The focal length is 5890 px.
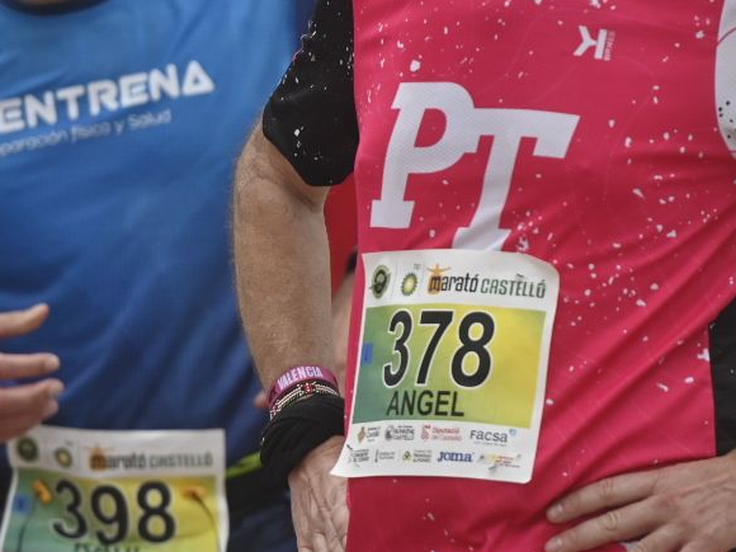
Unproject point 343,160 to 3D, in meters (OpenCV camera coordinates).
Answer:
(-0.03, -0.13, 6.77)

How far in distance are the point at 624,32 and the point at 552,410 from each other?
40 centimetres

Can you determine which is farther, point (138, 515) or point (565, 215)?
point (138, 515)

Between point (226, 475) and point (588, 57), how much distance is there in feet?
5.66

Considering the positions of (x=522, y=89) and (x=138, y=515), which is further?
(x=138, y=515)

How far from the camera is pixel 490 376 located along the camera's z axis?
608 centimetres

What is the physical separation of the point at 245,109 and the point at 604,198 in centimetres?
177

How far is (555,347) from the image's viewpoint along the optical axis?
6.04m

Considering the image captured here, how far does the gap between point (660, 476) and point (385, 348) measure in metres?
0.46

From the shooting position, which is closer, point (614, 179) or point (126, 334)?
point (614, 179)

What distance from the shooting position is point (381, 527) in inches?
243

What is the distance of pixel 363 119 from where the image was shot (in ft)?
21.0

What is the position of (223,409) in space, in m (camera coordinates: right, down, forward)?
(-0.19, 0.17, 7.66)

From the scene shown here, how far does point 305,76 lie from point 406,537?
0.80 metres

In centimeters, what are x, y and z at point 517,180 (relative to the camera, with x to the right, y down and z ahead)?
(15, -10, 609)

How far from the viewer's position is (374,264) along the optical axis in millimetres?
6318

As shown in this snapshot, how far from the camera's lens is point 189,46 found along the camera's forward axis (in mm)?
7790

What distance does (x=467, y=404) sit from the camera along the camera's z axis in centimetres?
611

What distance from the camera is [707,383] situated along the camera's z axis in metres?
6.01

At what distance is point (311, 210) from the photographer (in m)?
6.85

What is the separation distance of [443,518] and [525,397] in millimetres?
154
